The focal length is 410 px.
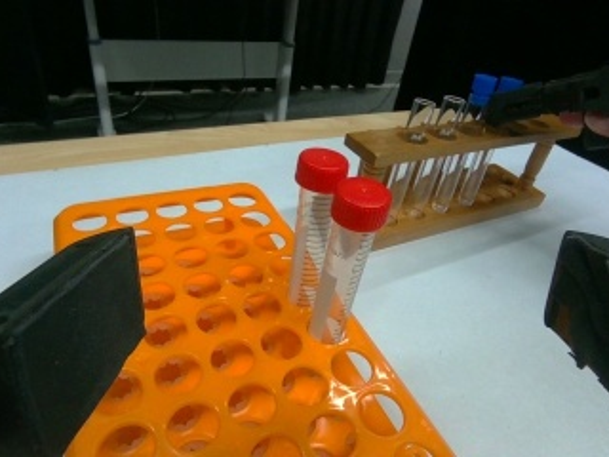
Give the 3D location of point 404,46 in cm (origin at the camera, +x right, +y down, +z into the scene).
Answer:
(65.7, -119.6, 271.3)

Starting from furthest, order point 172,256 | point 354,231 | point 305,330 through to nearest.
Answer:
point 172,256 → point 305,330 → point 354,231

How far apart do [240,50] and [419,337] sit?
5.660 ft

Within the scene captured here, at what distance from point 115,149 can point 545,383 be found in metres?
0.428

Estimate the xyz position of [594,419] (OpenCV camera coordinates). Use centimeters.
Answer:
(16.1, 10.6, 22.7)

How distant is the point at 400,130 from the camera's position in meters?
0.299

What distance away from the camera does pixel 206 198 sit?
0.871 feet

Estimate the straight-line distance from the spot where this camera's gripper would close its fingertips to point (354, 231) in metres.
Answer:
0.036

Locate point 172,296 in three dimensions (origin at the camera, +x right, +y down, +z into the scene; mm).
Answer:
(-63, 32, 198)

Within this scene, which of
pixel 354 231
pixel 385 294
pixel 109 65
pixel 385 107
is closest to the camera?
pixel 354 231

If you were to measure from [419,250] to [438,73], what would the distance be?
125.6 cm

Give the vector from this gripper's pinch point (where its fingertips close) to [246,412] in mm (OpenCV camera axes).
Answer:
(-32, 64, 47)

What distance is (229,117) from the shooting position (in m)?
2.046

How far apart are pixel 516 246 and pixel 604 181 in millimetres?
238

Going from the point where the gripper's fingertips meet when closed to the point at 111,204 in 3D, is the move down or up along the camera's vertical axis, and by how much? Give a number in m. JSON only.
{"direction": "up", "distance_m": 0.022}

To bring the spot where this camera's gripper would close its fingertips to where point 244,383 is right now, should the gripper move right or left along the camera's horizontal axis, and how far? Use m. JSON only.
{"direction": "left", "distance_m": 0.033}

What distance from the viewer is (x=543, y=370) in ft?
0.823

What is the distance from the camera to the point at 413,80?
59.58 inches

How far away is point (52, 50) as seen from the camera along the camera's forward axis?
1796 millimetres

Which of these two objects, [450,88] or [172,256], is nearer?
[172,256]

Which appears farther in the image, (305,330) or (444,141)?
(444,141)

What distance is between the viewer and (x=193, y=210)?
0.251 meters

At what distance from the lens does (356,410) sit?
6.31 inches

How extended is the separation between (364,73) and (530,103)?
8.337ft

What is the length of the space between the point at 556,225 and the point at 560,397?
208mm

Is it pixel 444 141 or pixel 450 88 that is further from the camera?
pixel 450 88

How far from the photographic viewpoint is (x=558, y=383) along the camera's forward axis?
0.244m
